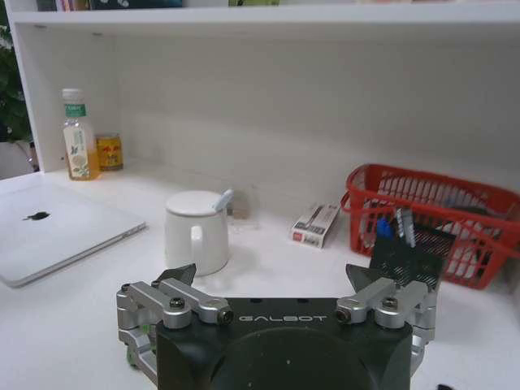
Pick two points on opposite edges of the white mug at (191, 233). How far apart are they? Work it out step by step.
Actual size ≈ 8.3 cm
Endpoints: (165, 233), (227, 233)
Apparent size = 227 − 165 = 62 px
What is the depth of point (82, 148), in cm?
70.9
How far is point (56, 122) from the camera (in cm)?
76.5
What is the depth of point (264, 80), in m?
0.674
